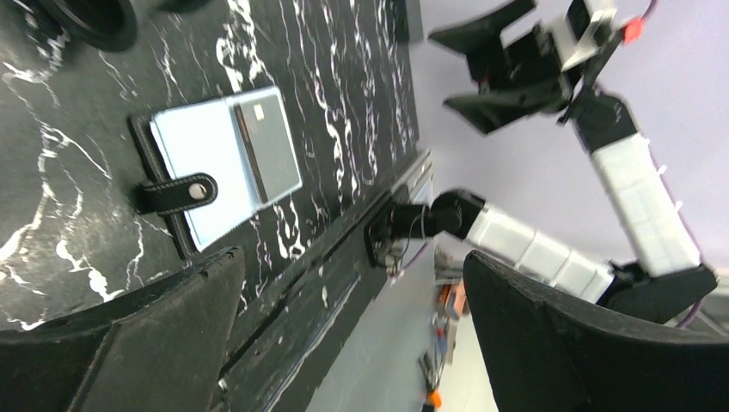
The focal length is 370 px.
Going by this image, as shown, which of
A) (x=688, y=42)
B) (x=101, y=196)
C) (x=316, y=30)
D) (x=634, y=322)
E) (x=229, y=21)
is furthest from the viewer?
(x=688, y=42)

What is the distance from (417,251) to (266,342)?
0.477m

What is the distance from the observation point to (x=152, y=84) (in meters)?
0.242

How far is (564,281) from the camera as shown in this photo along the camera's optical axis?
0.510 metres

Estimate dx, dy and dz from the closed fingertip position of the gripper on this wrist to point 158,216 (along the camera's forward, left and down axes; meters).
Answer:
(0.096, 0.130, -0.013)

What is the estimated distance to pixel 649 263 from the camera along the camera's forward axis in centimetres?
47.0

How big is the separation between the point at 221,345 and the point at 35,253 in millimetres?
132

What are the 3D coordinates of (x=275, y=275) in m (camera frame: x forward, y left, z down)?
(0.358, 0.079, 0.063)

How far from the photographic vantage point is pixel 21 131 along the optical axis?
179mm

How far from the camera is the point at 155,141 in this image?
23.5cm

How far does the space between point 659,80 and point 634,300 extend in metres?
0.414

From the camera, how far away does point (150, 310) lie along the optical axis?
0.083 m

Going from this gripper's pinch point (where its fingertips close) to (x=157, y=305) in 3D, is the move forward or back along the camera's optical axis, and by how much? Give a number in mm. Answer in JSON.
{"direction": "back", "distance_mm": 64}

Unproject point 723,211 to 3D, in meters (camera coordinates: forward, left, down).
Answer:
(0.671, -0.668, 0.004)

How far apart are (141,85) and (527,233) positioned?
1.607 feet

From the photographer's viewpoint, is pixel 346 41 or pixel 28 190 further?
pixel 346 41

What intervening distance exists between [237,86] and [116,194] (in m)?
0.140

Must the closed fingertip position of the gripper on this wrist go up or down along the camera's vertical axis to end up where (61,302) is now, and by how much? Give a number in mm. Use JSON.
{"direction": "down", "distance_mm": 32}

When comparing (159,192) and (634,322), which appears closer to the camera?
(634,322)

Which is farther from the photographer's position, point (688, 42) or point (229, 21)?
point (688, 42)

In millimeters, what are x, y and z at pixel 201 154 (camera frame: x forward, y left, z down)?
(266, 112, -40)

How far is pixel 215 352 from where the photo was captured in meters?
0.119

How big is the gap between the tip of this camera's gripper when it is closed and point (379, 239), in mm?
433

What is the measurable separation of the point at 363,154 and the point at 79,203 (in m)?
0.388

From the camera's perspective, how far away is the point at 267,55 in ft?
1.142

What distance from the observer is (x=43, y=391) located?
57 millimetres

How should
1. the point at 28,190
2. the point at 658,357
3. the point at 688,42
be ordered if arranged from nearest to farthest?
the point at 658,357 → the point at 28,190 → the point at 688,42
